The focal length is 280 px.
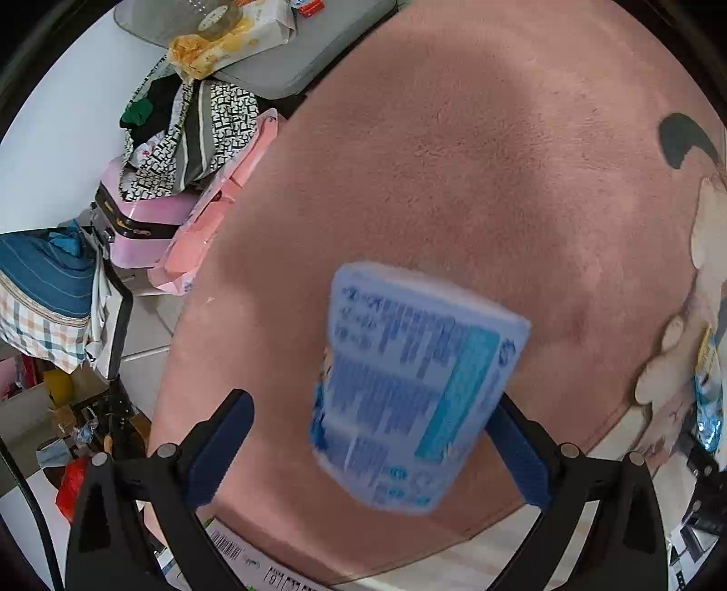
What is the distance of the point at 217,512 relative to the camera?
0.19m

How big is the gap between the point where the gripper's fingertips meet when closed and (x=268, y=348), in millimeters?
52

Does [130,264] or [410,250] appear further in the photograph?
[130,264]

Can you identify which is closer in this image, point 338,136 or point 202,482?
point 202,482

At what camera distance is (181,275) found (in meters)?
0.59

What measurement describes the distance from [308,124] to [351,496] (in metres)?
0.21

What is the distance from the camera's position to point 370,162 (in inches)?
4.32

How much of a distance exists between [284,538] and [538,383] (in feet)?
0.76

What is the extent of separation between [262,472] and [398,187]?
0.19 meters

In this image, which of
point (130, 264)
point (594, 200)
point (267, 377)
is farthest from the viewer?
point (130, 264)

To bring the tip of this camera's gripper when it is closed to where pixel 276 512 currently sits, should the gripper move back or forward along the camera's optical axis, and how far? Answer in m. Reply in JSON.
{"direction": "forward", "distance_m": 0.033}

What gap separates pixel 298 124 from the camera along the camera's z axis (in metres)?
0.11

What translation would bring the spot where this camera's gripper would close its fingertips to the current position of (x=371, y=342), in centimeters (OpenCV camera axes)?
(0.2, -2.5, -4.7)

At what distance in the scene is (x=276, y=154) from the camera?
0.12m

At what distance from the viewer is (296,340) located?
13.1 centimetres

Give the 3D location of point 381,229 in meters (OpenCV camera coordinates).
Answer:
(0.007, -0.034, 0.114)

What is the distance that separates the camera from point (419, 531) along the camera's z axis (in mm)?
141

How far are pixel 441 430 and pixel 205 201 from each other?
0.69 meters

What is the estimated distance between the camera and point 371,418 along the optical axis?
0.09 metres

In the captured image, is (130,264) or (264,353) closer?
(264,353)

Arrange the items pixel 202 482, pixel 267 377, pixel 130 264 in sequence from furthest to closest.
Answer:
pixel 130 264 → pixel 267 377 → pixel 202 482

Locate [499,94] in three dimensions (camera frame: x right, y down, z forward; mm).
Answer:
(63, -101, 90)

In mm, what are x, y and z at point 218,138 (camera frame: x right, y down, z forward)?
(-332, -382, 475)

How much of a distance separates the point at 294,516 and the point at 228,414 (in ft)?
0.45

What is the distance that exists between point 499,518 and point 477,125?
22.3 centimetres

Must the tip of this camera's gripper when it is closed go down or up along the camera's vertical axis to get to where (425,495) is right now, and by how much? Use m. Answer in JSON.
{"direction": "down", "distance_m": 0.039}

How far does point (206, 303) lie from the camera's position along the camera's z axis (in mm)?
140
